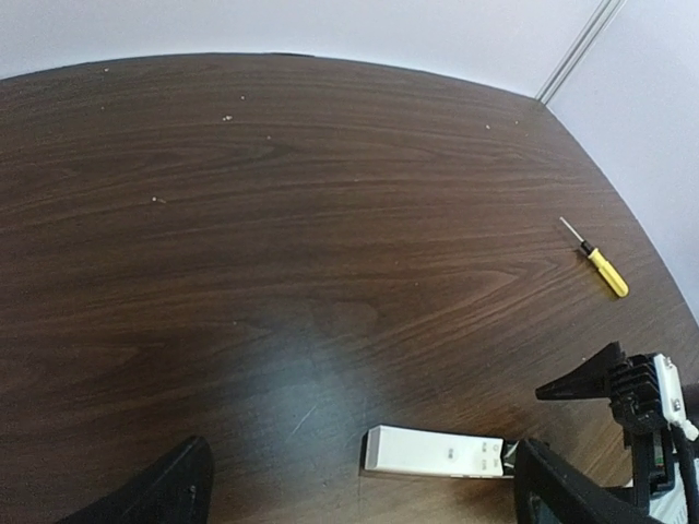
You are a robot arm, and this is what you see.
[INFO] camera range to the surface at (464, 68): 66.6 cm
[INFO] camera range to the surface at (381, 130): 44.7 cm
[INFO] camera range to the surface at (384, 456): 21.2 cm
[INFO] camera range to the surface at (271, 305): 27.3 cm
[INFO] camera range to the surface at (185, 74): 39.9 cm
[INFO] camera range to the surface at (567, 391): 25.4 cm
